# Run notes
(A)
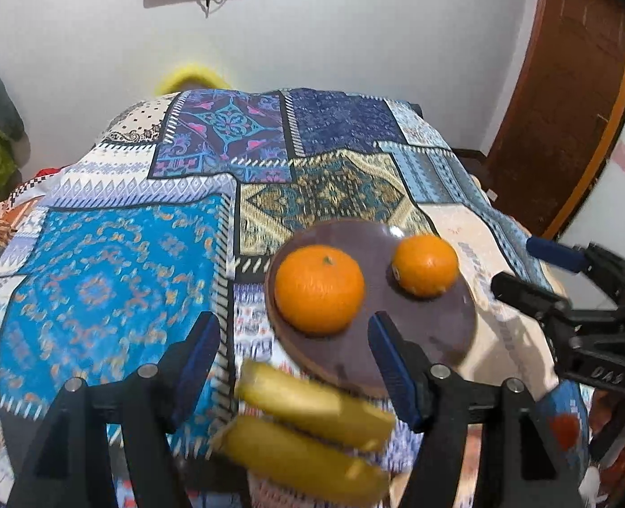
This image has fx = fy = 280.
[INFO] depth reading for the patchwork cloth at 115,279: 7.9 in
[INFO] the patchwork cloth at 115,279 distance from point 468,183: 20.9 in
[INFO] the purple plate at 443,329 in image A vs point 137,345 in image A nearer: point 137,345 in image A
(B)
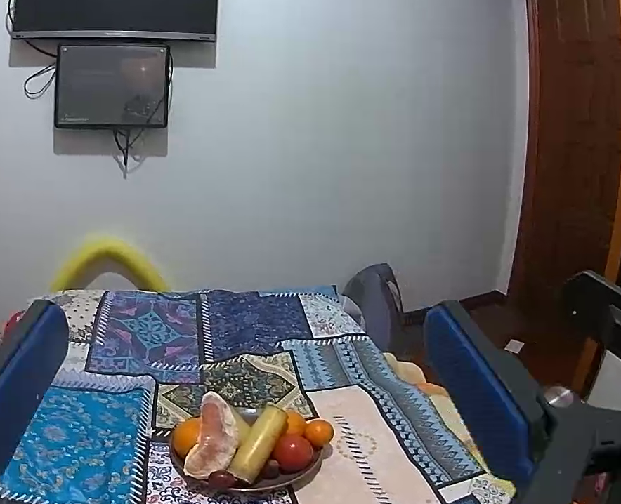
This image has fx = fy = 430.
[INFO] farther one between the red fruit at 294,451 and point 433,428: point 433,428
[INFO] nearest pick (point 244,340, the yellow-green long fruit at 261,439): the yellow-green long fruit at 261,439
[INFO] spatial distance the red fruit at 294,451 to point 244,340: 13.4 in
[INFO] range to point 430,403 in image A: 2.5 in
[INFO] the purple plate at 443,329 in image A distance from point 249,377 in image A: 6.7 in
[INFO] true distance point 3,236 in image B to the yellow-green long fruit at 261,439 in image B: 52.9 in
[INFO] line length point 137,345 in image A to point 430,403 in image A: 8.0 in
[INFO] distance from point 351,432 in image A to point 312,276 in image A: 4.2 in
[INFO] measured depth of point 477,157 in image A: 74.8 in
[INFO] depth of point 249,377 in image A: 6.1 in
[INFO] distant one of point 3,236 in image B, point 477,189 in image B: point 477,189 in image B
